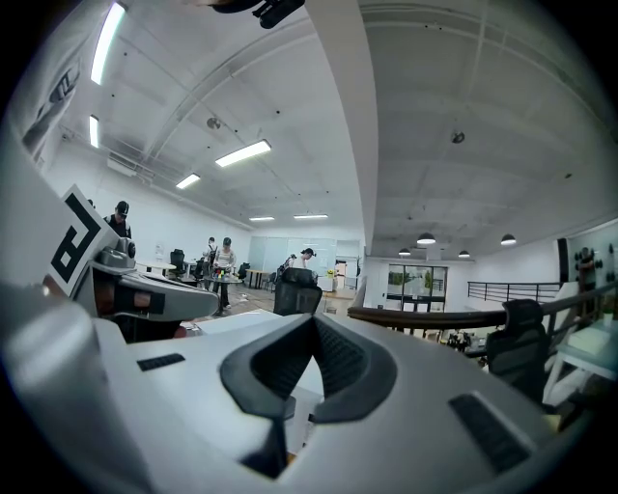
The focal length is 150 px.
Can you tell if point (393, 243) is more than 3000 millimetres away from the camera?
Yes
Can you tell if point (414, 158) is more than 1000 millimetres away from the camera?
Yes
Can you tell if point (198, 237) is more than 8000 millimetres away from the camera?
No
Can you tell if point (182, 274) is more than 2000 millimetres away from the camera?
Yes
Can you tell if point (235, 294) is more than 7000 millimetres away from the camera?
No
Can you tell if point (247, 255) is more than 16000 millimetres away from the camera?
No
